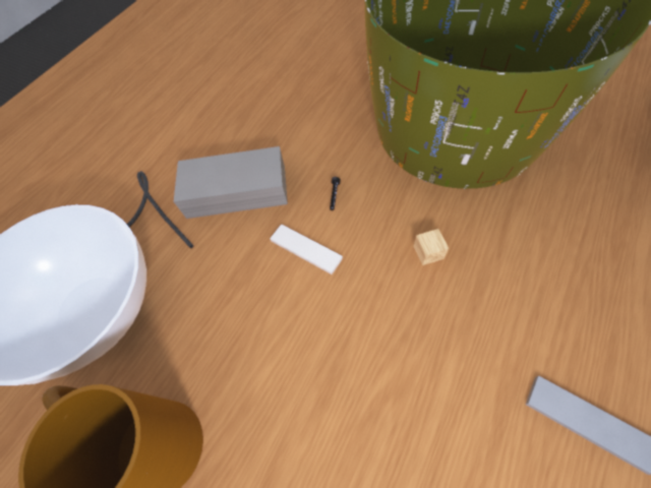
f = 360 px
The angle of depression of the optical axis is 61°.
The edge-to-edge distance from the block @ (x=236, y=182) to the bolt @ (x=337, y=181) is 2 inches.
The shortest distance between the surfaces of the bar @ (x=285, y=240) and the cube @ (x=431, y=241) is 3 inches.
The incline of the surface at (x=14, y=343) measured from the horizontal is 50°.
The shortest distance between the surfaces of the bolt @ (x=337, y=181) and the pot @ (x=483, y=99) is 3 inches.
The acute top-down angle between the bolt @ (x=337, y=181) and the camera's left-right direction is 83°.
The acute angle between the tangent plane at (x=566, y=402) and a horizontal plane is 0°.
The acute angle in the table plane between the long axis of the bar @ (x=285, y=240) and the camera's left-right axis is 32°.
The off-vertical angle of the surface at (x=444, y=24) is 8°.
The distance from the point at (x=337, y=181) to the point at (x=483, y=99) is 7 inches.
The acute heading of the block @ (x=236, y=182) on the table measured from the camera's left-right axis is 7°.
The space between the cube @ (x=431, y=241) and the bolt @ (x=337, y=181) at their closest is 4 inches.
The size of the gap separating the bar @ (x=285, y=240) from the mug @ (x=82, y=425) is 7 inches.
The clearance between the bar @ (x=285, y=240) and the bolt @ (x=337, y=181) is 2 inches.
